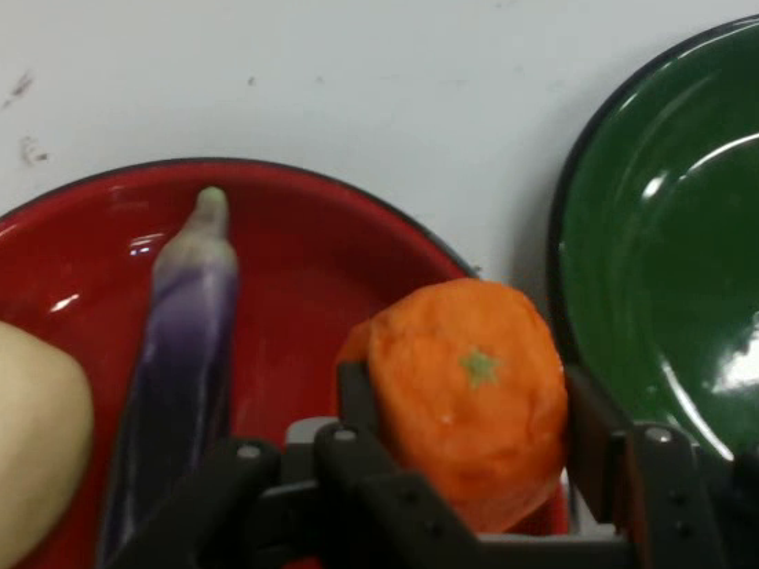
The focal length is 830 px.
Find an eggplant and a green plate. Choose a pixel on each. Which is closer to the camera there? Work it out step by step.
Eggplant: pixel (177, 414), depth ~ 26.2 cm
Green plate: pixel (657, 250), depth ~ 29.8 cm
Comparison: 26.2 < 29.8
Answer: eggplant
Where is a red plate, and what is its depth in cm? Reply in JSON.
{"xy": [59, 269], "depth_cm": 30.9}
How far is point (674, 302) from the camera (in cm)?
29.0
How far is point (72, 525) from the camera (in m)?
0.28
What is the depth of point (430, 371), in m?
0.17
